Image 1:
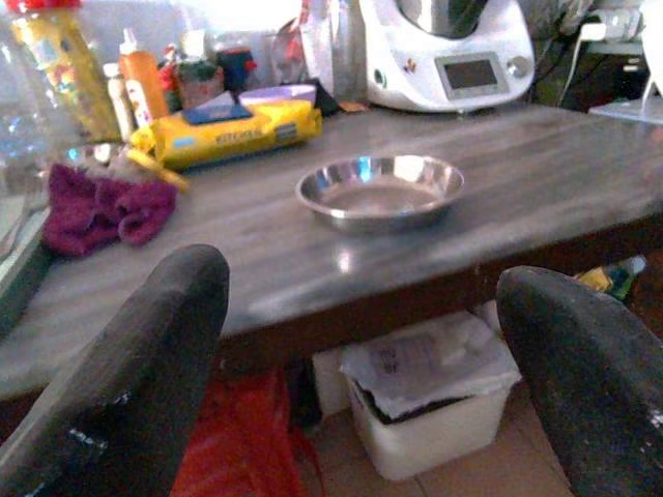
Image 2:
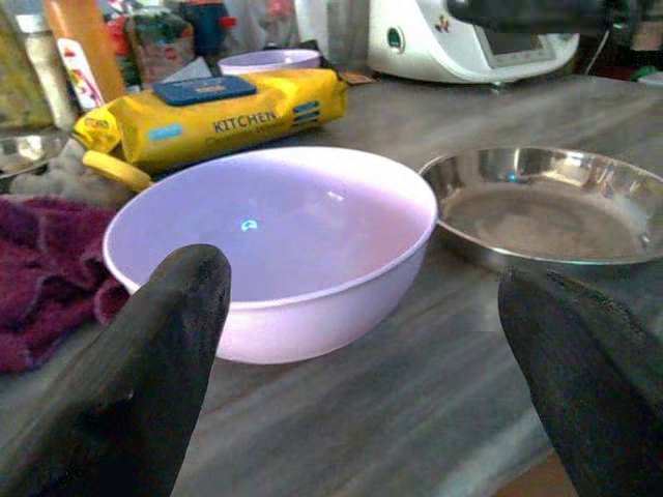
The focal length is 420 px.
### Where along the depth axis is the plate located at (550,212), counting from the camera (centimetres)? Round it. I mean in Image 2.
Around 27 centimetres

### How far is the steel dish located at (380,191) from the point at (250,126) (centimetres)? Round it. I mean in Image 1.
Around 25 centimetres

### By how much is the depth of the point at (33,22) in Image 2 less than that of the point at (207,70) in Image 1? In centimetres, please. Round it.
24 centimetres

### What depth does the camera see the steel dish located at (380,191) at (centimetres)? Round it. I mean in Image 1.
Around 42 centimetres

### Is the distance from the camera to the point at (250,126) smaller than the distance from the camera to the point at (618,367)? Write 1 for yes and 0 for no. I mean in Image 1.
0

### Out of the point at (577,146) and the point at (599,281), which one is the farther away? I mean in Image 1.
The point at (599,281)

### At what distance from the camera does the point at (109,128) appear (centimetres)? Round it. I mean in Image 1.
Around 74 centimetres

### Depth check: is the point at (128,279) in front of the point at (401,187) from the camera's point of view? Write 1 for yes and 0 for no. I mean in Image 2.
1

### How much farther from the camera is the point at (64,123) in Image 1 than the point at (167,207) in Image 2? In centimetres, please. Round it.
51 centimetres

